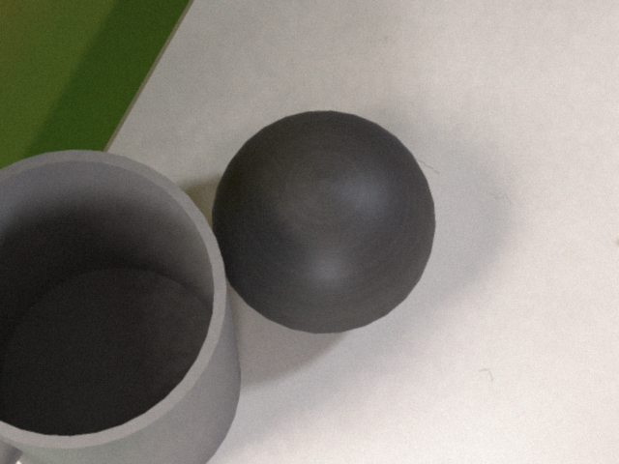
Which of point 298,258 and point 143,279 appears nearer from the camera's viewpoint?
point 298,258

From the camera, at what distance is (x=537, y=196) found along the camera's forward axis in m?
0.49

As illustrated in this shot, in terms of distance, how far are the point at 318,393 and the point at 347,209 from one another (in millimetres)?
76

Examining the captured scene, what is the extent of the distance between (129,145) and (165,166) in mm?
14

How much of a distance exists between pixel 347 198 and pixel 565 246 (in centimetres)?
9.8

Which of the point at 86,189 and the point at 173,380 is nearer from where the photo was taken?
the point at 86,189

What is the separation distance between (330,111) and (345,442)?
0.10 meters

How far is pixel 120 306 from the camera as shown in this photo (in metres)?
0.47

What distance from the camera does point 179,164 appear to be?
0.49 m

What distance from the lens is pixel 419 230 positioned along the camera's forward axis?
428 mm

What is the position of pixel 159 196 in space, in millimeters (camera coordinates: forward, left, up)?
(389, 39, 9)

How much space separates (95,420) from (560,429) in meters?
0.14

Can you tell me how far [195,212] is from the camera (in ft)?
1.24

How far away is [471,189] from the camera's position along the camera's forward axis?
1.596 feet

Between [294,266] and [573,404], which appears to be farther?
[573,404]

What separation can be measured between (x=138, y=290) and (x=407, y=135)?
0.10 meters

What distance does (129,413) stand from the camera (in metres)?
0.46

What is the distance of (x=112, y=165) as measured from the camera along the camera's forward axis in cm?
38.2

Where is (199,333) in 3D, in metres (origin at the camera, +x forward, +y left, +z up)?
(0.467, 0.034, -0.032)

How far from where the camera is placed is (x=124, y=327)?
1.534ft

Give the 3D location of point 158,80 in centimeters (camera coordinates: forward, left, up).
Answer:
(49.7, 5.0, 5.0)
